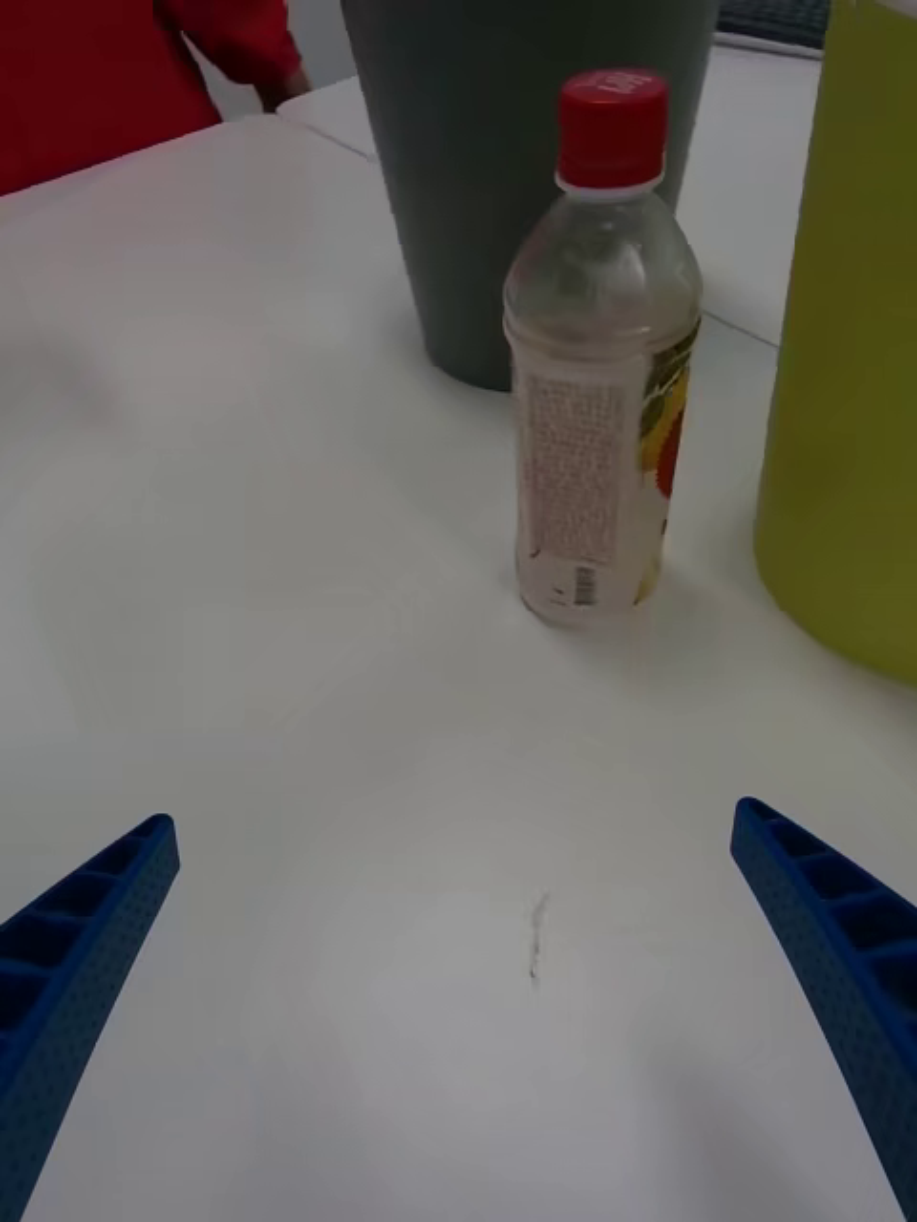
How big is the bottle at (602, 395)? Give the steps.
Physical size ≈ 20.4 cm
Opposite edges: (602, 71), (602, 617)
Apparent size = 617 - 71 = 546 px
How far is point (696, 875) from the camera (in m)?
0.27
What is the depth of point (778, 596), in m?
0.35
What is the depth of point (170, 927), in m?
0.27
